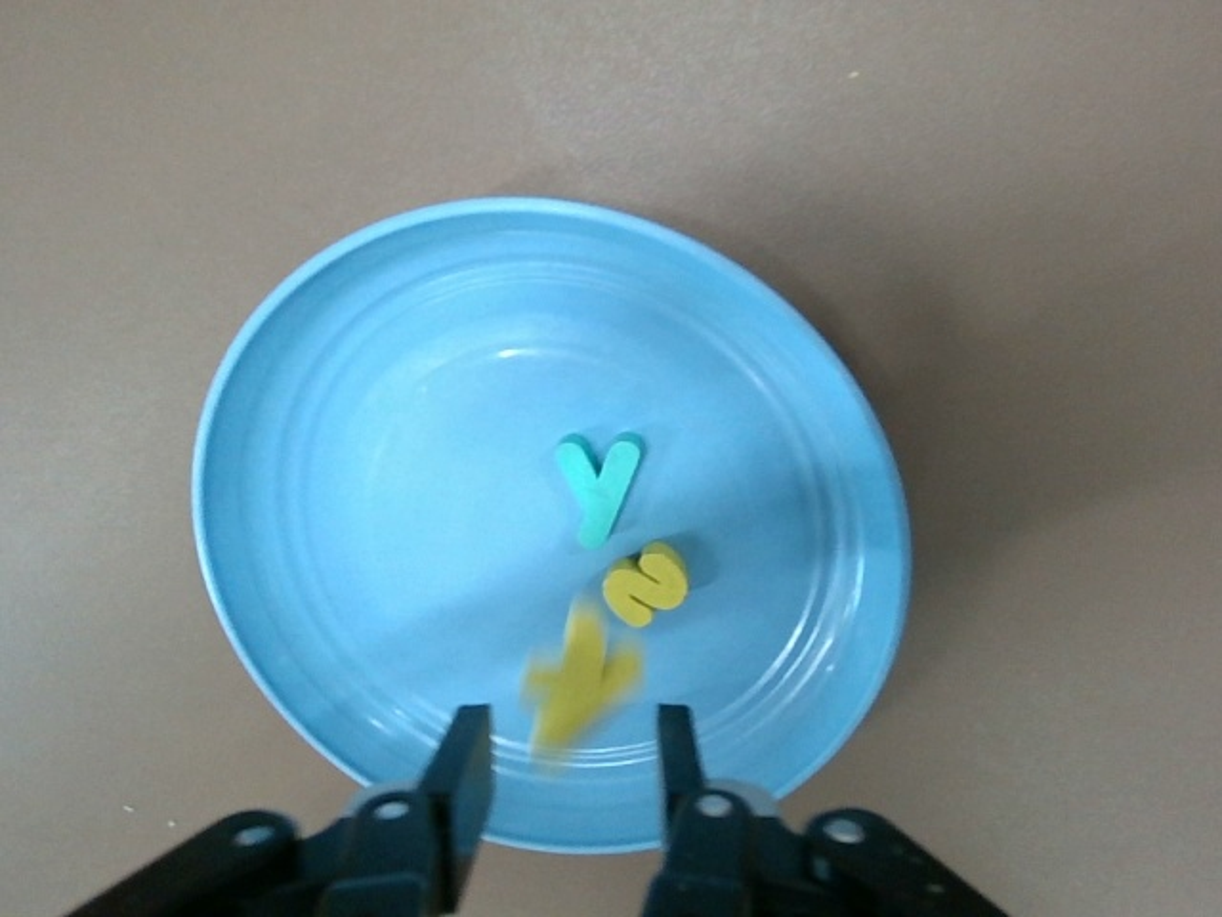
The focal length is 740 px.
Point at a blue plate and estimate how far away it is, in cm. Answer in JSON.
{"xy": [388, 514], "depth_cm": 22.1}
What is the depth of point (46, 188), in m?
0.208
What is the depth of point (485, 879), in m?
0.279
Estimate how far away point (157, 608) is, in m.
0.255
